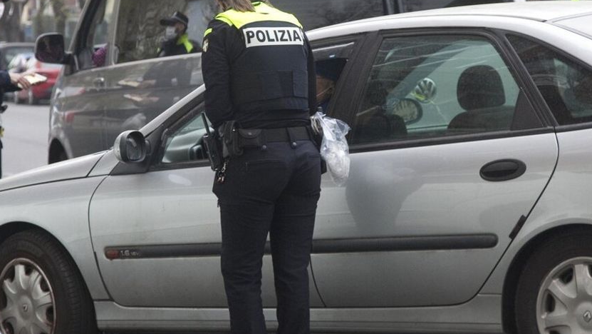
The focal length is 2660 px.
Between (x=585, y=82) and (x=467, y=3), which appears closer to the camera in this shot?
(x=585, y=82)

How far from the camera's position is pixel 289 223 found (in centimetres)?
1003

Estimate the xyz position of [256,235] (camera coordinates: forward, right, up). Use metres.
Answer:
(9.97, -0.15, -0.26)

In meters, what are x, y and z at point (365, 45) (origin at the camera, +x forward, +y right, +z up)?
(10.71, 0.28, 0.49)

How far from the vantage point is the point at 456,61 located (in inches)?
403

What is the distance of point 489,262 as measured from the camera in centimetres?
968

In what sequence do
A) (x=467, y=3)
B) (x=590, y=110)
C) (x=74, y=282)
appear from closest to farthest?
(x=590, y=110), (x=74, y=282), (x=467, y=3)

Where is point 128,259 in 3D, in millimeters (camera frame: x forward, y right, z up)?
(11169, -703, -387)

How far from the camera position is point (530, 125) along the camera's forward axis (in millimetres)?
9616

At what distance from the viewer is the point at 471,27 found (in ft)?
33.5

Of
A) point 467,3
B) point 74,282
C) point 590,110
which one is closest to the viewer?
point 590,110

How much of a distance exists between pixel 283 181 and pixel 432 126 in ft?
2.20

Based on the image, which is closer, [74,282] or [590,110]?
[590,110]

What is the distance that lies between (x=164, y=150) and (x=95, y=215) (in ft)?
1.40

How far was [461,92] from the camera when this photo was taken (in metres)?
10.1

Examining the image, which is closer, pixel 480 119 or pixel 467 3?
pixel 480 119

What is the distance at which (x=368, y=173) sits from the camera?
33.3ft

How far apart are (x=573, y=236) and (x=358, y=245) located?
1113mm

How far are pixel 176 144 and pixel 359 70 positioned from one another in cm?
98

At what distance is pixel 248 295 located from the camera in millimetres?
10037

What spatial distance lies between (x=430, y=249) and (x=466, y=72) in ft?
2.39

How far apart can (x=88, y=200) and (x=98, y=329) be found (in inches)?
24.1

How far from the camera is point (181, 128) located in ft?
36.7
